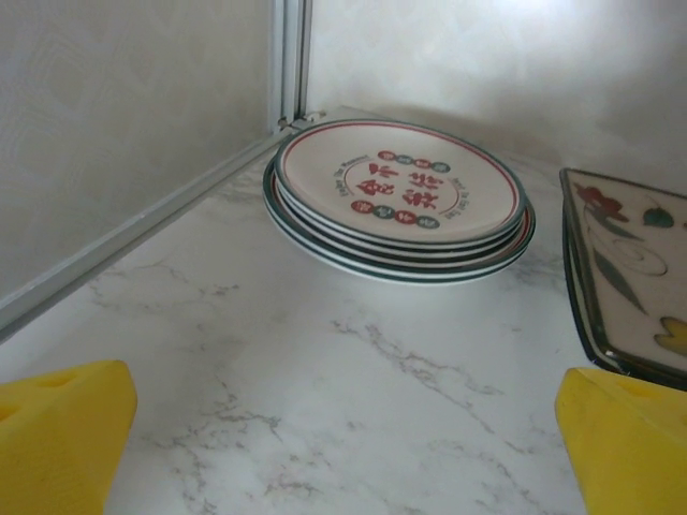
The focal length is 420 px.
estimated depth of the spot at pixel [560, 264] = 30.9cm
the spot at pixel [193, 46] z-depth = 35.9cm
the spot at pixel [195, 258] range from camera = 27.3cm
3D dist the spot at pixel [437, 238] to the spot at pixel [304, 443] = 13.8cm
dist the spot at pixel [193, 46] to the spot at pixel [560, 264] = 34.8cm
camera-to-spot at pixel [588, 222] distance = 27.6cm
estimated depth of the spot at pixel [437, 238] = 25.4cm
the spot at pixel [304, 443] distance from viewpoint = 18.6cm
